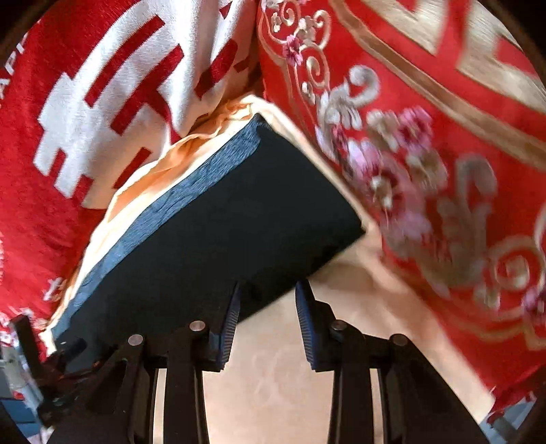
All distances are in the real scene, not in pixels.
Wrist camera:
Measured point to point, the point at column 146, row 242 and the point at column 212, row 74 are 0.193 meters apart.
In the depth comparison of the point at column 153, row 354 and the point at column 145, row 167, the closer one is the point at column 153, row 354.
From the lens, the point at column 146, row 242 is about 0.205 meters away.
The distance from the camera to the point at column 266, row 331 is 0.149 meters.
The point at column 212, row 74 appears at a camera distance of 0.164 meters.
